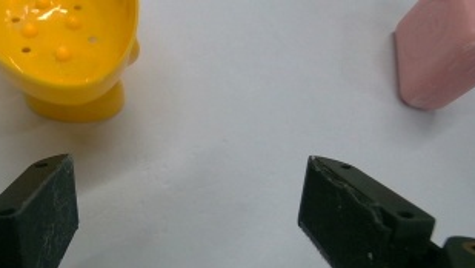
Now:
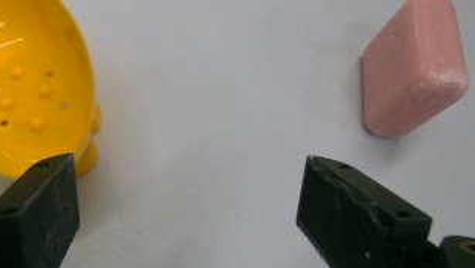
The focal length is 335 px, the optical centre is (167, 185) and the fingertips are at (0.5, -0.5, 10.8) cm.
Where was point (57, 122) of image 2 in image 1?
[85, 54]
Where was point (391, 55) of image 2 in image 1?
[433, 20]
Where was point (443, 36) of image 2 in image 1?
out of view
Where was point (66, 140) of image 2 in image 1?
[95, 73]
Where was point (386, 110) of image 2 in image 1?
[428, 75]
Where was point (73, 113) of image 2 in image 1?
[102, 47]
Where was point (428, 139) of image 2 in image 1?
[463, 115]
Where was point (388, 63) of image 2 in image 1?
[429, 30]
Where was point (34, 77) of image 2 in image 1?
[61, 9]
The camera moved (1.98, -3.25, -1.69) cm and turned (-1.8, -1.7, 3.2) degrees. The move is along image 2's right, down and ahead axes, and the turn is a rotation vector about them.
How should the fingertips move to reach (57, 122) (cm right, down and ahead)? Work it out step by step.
In image 1: (85, 54)
Lens distortion: small
With the camera's turn undone = (85, 54) rotated by (1.8, 1.7, -3.2) degrees = (87, 47)
Shift in y = 47 - 122 = -75 px
Pixels from centre = 47 - 185 = -138 px
Depth = (focal length * move down - pixels from centre * move ahead) / shift = (335 * (-3.25) - (-138) * (-1.69)) / (-75) = (-1088.75 - 233.22) / (-75) = -1321.97 / (-75) = 17.6 cm
Right of the camera = (x - centre x) * depth / focal length = (57 - 167) * 17.6 / 335 = -5.8 cm
Down from the camera = (y - centre y) * depth / focal length = (122 - 185) * 17.6 / 335 = -3.3 cm
From the fingertips = (right, down, depth) - fingertips = (-5.8, -3.3, 17.6) - (0.5, -0.5, 10.8) = (-6.3, -2.8, 6.8) cm
Between the fingers? no
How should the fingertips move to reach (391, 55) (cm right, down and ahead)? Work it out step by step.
In image 1: (433, 20)
Lens distortion: small
With the camera's turn undone = (433, 20) rotated by (1.8, 1.7, -3.2) degrees = (444, -13)
Shift in y = -13 - 55 = -68 px
Pixels from centre = -13 - 185 = -198 px
Depth = (focal length * move down - pixels from centre * move ahead) / shift = (335 * (-3.25) - (-198) * (-1.69)) / (-68) = (-1088.75 - 334.62) / (-68) = -1423.37 / (-68) = 20.9 cm
Right of the camera ≈ 14.1 cm
Down from the camera ≈ -8.2 cm
From the fingertips = (right, down, depth) - fingertips = (14.1, -8.2, 20.9) - (0.5, -0.5, 10.8) = (13.6, -7.7, 10.1) cm
Between the fingers? no
